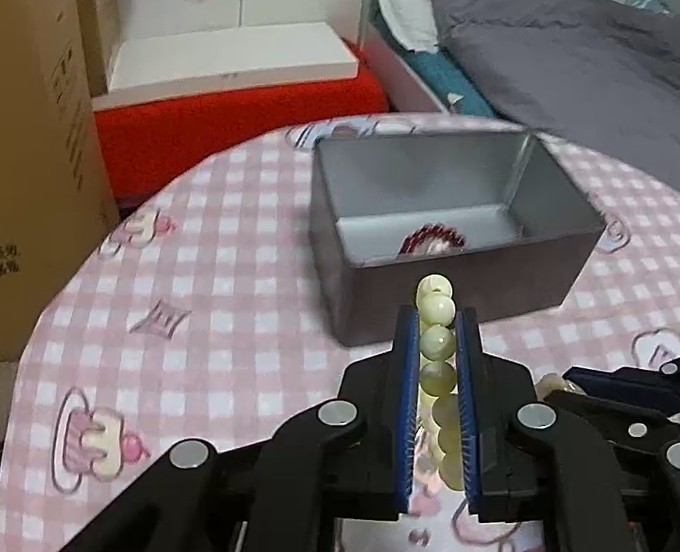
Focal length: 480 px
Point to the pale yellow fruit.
not in view
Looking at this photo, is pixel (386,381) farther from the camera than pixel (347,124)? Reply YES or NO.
NO
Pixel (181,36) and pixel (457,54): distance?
76.0 cm
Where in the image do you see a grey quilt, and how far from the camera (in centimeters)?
(630,72), 99.2 cm
